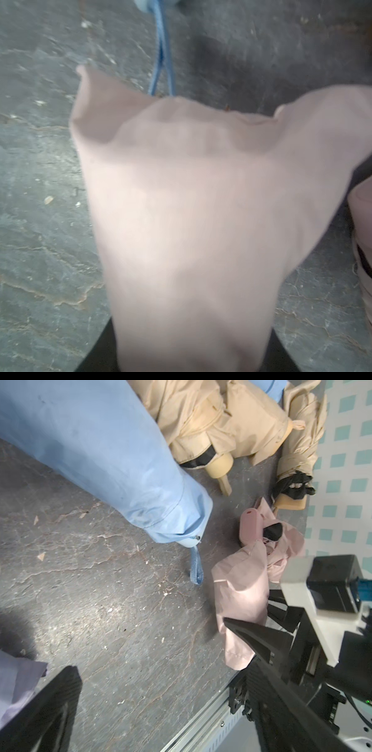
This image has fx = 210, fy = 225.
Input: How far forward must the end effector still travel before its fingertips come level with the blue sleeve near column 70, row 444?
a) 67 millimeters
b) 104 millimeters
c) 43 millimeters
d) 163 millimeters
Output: a
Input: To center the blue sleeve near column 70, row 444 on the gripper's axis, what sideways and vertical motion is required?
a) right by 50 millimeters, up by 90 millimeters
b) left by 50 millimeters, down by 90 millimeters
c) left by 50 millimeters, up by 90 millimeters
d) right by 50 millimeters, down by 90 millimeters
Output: c
